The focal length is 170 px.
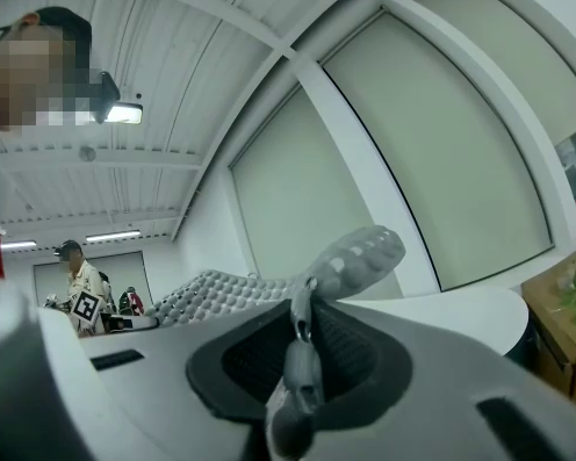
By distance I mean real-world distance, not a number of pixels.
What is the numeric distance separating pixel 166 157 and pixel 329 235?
227.5 cm

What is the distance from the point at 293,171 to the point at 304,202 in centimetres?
32.5

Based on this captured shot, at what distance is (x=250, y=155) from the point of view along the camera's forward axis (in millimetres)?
2006

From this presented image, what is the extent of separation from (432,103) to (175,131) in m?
2.53

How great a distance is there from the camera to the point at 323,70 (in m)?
1.15

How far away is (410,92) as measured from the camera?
0.77 m

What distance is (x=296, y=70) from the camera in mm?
1195

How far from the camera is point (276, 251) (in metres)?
1.88

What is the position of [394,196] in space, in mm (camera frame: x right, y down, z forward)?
(613, -188, 895)

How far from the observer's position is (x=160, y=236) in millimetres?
4778

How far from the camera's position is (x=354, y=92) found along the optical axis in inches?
40.46

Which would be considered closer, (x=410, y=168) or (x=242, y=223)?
(x=410, y=168)

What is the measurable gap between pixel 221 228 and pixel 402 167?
2255 millimetres

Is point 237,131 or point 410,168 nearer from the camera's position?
point 410,168

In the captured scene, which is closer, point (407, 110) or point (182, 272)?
point (407, 110)

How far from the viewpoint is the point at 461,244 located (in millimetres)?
753

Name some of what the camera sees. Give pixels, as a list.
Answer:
- mat (220, 295)

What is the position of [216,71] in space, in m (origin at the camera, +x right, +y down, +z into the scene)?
(-0.717, -1.493, 1.235)
